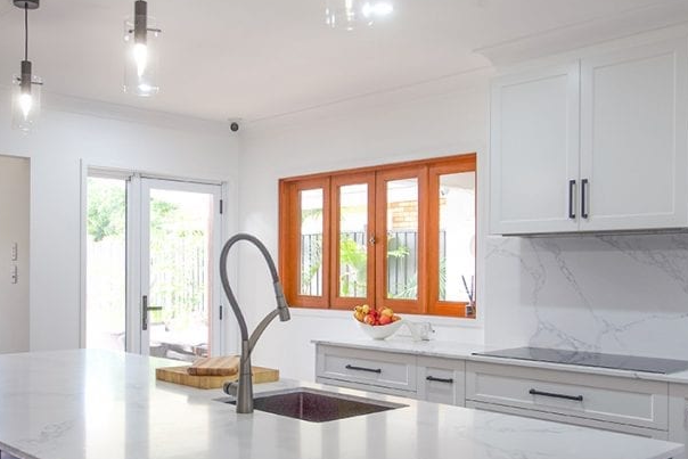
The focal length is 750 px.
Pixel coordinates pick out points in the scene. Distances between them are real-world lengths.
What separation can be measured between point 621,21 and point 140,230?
3.33 metres

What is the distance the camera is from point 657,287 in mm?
3519

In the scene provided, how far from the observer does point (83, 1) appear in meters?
3.07

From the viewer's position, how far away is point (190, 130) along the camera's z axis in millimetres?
5465

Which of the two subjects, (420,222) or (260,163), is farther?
(260,163)

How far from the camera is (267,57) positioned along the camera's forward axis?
3922mm

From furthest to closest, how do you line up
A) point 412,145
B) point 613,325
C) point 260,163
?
point 260,163, point 412,145, point 613,325

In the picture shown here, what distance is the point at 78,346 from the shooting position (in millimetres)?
4727

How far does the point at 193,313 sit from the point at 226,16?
9.27 feet

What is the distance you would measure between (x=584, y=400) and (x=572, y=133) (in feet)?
3.89

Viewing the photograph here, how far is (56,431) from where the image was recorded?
1685 millimetres

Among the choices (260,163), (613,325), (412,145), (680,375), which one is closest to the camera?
(680,375)

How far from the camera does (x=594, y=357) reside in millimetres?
3477

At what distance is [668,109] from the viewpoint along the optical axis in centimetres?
322

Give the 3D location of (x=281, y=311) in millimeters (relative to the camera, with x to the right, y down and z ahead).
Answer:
(-166, 218, 1967)

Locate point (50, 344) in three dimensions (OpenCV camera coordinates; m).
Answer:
(-1.88, 0.74, 4.64)

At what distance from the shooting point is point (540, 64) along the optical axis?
142 inches

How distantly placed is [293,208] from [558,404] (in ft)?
9.02

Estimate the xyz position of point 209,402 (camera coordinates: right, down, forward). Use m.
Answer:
(-0.39, 0.50, 2.12)

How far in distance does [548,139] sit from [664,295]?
877mm

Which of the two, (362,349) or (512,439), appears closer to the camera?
(512,439)

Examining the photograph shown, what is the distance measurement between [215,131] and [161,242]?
0.94 meters

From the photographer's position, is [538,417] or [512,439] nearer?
[512,439]
